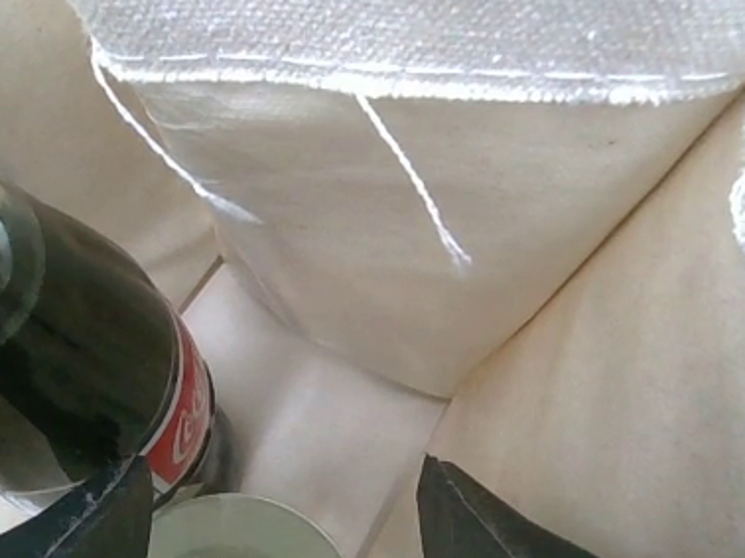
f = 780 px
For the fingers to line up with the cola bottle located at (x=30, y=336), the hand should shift 0.036 m to the left.
